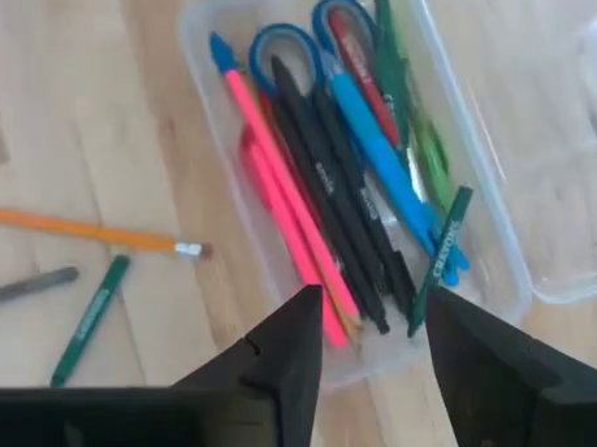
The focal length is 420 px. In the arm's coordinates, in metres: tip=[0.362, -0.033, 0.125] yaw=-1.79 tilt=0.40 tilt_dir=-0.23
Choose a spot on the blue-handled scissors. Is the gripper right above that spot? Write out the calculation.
Blue-handled scissors: pixel (307, 39)
Where the gripper would land: (355, 273)
Gap right in the image ≈ -0.027 m
Gap up in the image ≈ 0.136 m
Image right, in the arm's axes = (cos(yaw), sin(yaw)) = (cos(-1.79), sin(-1.79)) = (-0.217, -0.976)
Image up, in the arm's axes = (-sin(yaw), cos(yaw)) = (0.976, -0.217)
Move = gap right · image right + gap up · image up = -0.027 · (-0.217, -0.976) + 0.136 · (0.976, -0.217) = (0.139, -0.003) m
New position = tip + move = (0.362, -0.033) + (0.139, -0.003) = (0.501, -0.036) m
Length of the move = √(0.139² + (-0.003)²) = 0.139 m
Lined up (within 0.02 m)? 0.139 ≥ 0.02, so no
